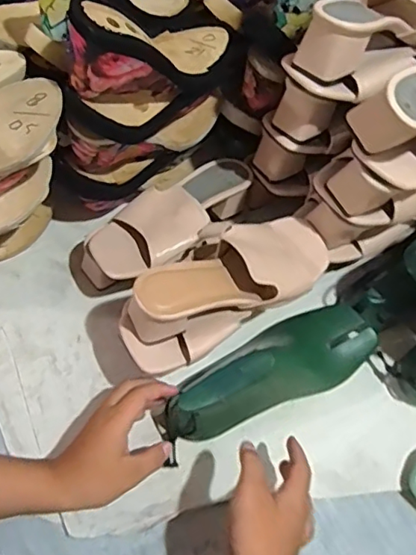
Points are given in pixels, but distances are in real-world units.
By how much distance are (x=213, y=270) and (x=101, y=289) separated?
0.170 m

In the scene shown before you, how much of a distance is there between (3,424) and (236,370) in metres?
0.255

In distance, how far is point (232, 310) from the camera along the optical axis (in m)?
0.567

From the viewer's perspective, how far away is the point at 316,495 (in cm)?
61.0

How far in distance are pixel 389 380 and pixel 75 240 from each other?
1.298 feet

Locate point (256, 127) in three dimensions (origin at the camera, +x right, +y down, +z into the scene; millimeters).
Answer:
(60, -193, 673)

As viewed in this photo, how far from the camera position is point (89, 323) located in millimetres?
643

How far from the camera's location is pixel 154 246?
2.002ft

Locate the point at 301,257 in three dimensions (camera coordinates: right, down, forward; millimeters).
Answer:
(95, -28, 614)

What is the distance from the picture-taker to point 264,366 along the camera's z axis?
0.570 metres

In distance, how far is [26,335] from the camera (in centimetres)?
62.2

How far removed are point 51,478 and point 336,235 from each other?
38.2cm

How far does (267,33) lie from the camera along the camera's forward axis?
2.022ft

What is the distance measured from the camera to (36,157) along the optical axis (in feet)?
1.619

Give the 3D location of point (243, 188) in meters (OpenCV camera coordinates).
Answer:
(0.041, -0.114, 0.673)

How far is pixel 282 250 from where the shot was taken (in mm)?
606

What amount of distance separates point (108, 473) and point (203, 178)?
0.354 m
